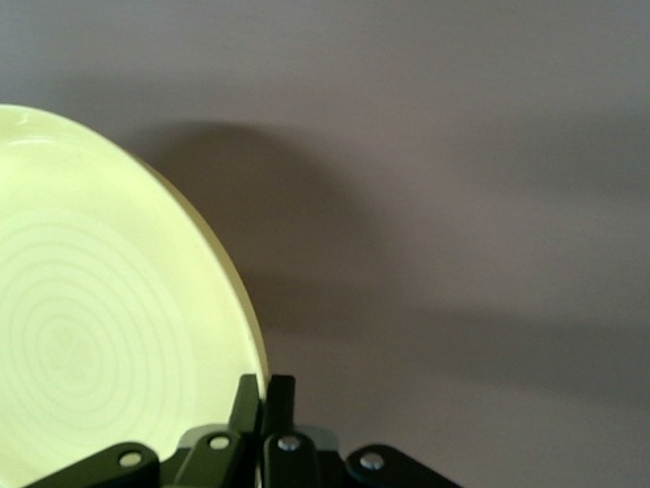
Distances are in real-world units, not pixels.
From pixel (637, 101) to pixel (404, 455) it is 0.15m.
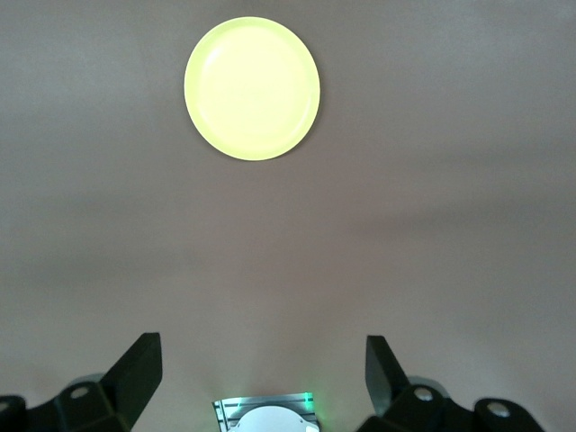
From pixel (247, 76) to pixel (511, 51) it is 0.36m.
